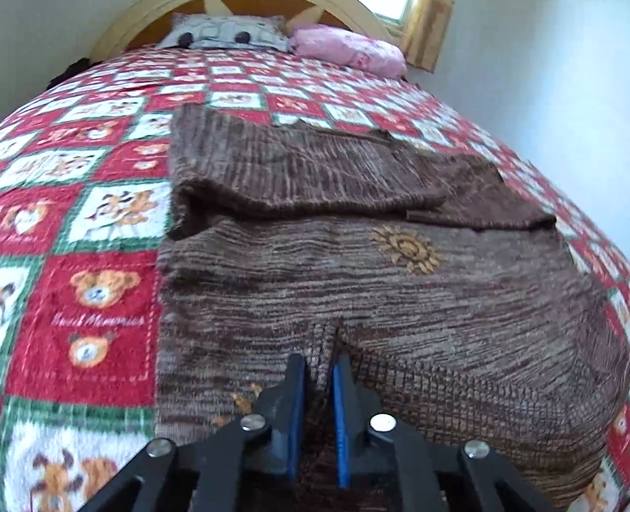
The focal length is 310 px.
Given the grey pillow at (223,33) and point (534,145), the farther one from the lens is point (534,145).
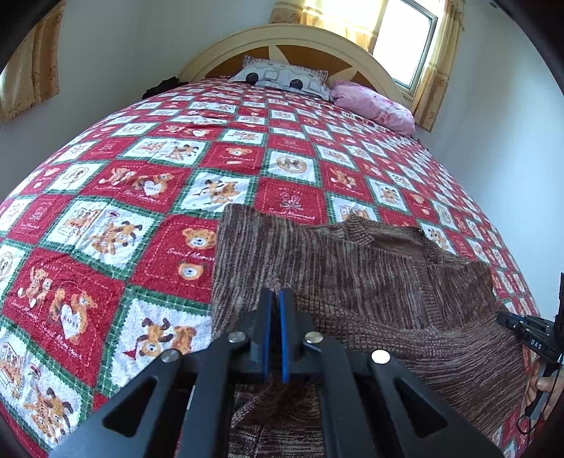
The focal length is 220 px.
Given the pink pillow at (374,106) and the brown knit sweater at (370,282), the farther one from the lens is the pink pillow.
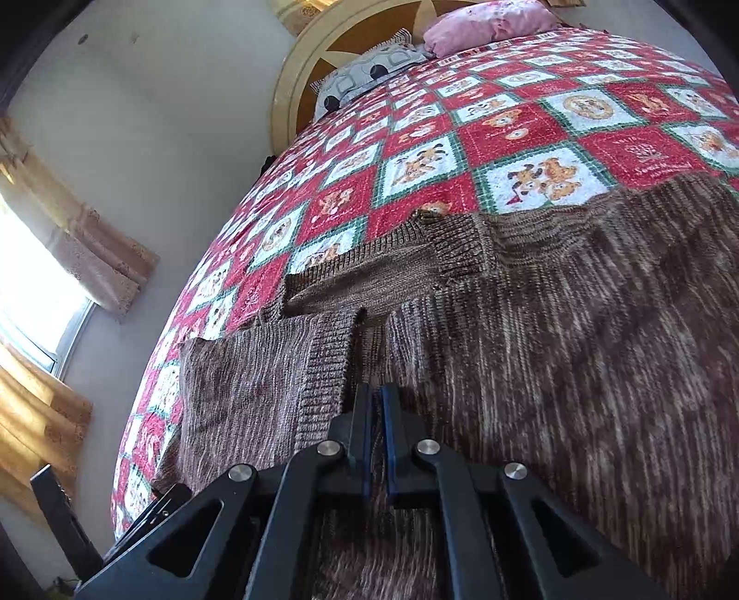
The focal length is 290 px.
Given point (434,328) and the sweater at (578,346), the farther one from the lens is point (434,328).
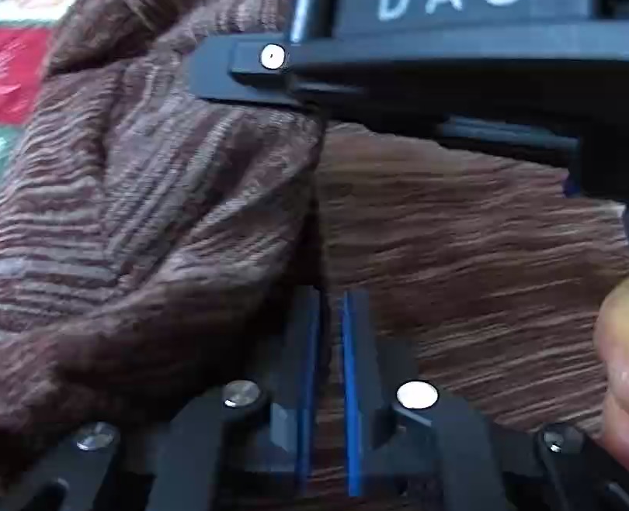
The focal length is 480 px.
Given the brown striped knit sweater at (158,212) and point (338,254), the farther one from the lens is point (338,254).
